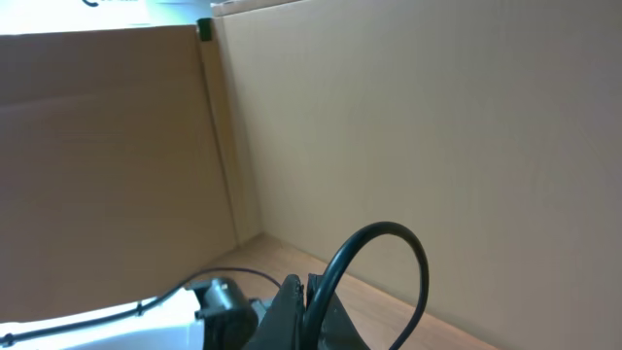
Operator: please estimate depth for the spot at pixel (152,307)
Robot: 12.9 inches.
Operator: How far away from the viewer does the spot at pixel (523,169) sit?
Robot: 21.7 inches.
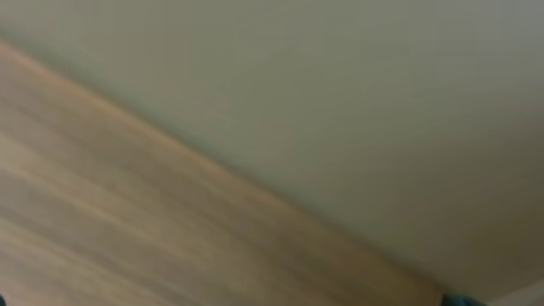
Operator: please estimate depth for the spot at pixel (128,228)
Robot: 20.3 inches.
Operator: How far away from the viewer does the spot at pixel (418,123) sit?
Robot: 24.2 inches.
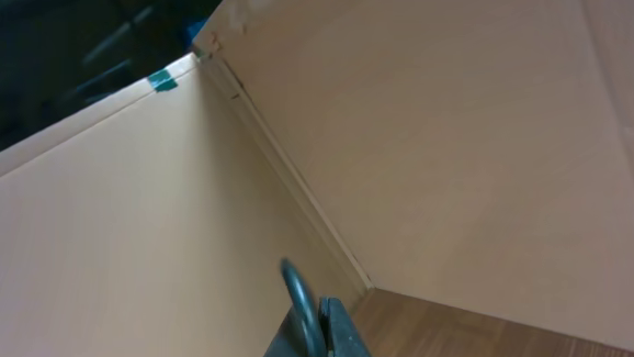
Operator: please estimate depth for the spot at pixel (275,54)
Robot: 25.9 inches.
Operator: How far away from the viewer does the spot at pixel (22,260) sit?
Robot: 23.1 inches.
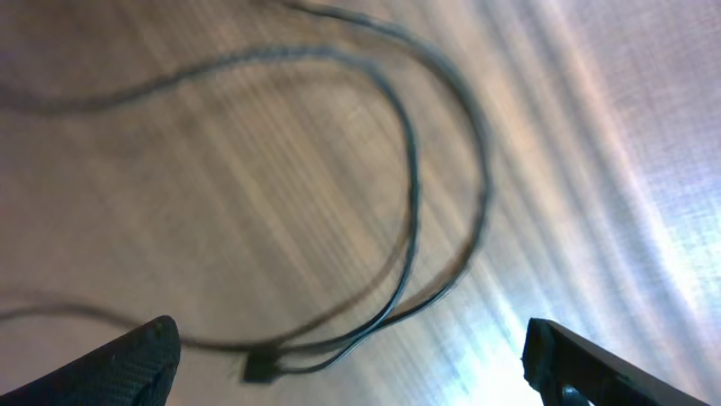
Operator: please estimate depth for the spot at pixel (300,325)
Robot: 7.5 inches.
Operator: How far away from the viewer does the spot at pixel (664,61) sit?
Robot: 5.0 inches.
